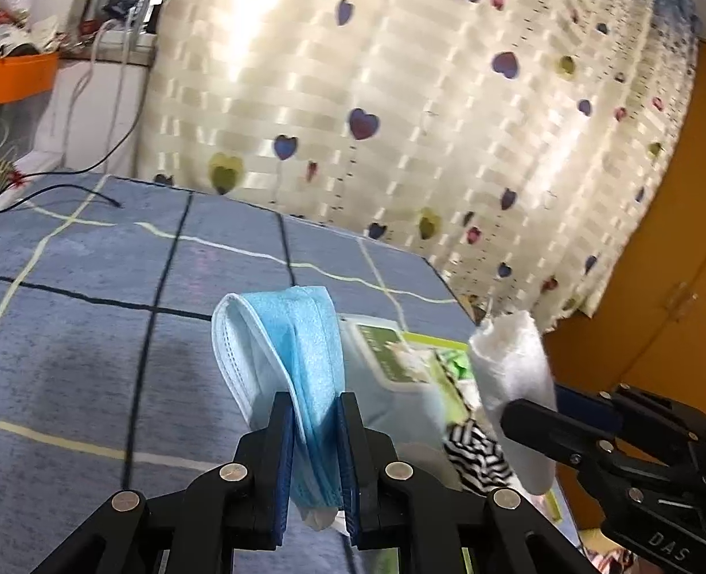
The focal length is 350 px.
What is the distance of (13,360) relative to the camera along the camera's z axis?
0.184 meters

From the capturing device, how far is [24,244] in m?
0.273

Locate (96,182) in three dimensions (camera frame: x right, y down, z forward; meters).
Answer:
(-0.407, -0.182, 0.443)

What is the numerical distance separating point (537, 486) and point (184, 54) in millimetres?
647

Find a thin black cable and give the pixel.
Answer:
(62,185)

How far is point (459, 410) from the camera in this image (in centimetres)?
35.4

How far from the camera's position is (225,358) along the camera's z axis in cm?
11.0

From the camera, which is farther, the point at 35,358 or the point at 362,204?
the point at 362,204

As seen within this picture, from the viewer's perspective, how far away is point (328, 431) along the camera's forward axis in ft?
0.368

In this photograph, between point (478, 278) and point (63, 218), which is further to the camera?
point (478, 278)

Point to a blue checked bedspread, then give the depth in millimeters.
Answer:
(44, 342), 214 millimeters

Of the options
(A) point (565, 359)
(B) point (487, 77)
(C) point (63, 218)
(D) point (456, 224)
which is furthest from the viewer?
(A) point (565, 359)

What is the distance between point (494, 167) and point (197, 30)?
0.648 metres

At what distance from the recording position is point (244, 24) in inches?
17.64

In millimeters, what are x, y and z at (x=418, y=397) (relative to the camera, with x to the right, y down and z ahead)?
(58, 93, 289)

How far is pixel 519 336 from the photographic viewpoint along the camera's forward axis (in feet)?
0.412

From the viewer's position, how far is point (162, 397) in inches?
9.64

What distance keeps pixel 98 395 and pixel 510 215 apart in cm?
99.7

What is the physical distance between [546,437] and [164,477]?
0.235 metres

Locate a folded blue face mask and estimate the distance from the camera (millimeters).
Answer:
[282,354], 114 millimeters
